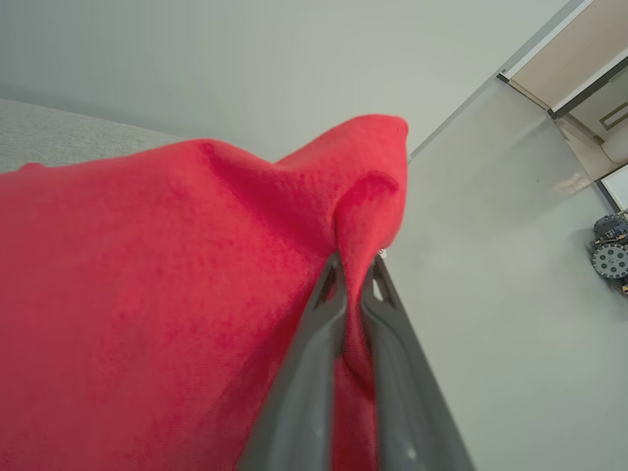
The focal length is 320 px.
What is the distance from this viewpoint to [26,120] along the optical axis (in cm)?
24.9

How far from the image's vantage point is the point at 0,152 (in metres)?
0.225

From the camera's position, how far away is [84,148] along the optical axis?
0.260m

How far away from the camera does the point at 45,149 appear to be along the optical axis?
24.2 cm
